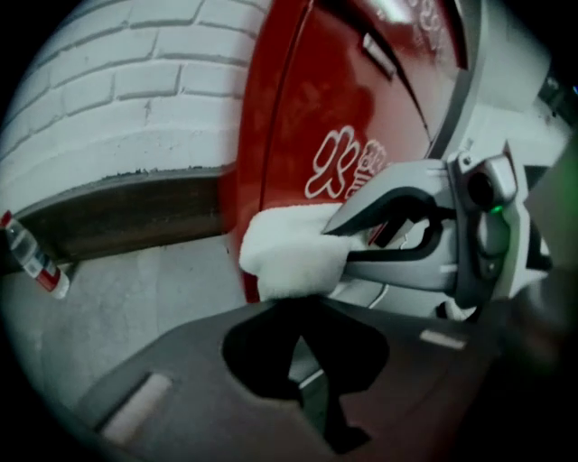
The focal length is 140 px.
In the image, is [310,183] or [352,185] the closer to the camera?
[310,183]

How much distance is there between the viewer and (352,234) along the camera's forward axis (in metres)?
0.113

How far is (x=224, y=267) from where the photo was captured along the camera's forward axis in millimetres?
247

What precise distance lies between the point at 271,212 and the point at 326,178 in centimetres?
5.1

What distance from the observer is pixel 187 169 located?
0.202 m

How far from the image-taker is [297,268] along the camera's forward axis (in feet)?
0.278

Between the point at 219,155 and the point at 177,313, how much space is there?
0.294 m

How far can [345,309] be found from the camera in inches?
2.61

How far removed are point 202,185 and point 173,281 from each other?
7.40 inches

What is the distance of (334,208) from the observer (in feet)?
0.393

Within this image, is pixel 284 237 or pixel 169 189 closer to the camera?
pixel 284 237

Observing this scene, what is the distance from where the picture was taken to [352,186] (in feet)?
0.399

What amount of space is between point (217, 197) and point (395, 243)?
1.870ft

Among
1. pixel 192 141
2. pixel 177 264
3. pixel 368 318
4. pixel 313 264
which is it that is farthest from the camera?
pixel 177 264

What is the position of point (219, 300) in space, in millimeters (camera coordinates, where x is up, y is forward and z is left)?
(-125, 205, 129)

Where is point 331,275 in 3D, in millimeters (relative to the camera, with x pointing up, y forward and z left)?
(-33, 90, -27)

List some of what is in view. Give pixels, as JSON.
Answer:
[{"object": "white brick wall", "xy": [136, 100]}]

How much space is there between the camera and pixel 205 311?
186 mm
